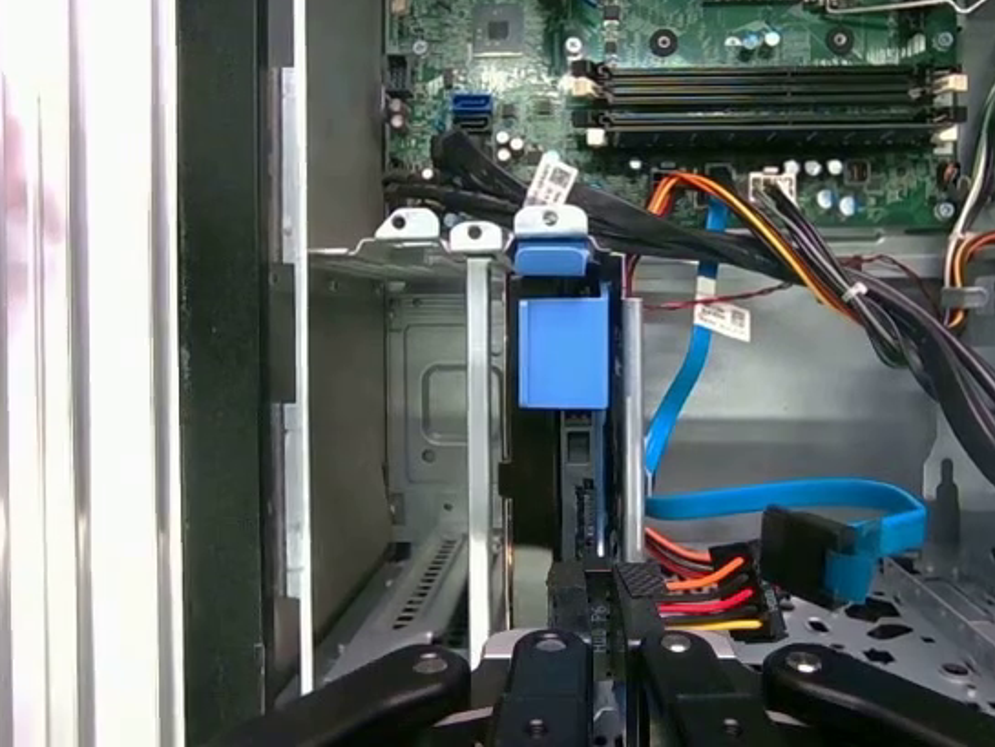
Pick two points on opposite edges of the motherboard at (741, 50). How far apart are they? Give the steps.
True size ≈ 24.4 cm
Edges: (387, 50), (957, 50)
Apparent size = 957 - 387 = 570 px
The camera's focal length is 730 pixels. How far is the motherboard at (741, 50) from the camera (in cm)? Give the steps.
Depth = focal length * true size / apparent size = 730 * 24.4 / 570 = 31.2 cm
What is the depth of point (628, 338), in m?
0.183
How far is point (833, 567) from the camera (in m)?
0.151
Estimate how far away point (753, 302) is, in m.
0.328
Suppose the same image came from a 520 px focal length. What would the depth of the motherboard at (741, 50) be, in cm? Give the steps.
Depth = focal length * true size / apparent size = 520 * 24.4 / 570 = 22.3 cm
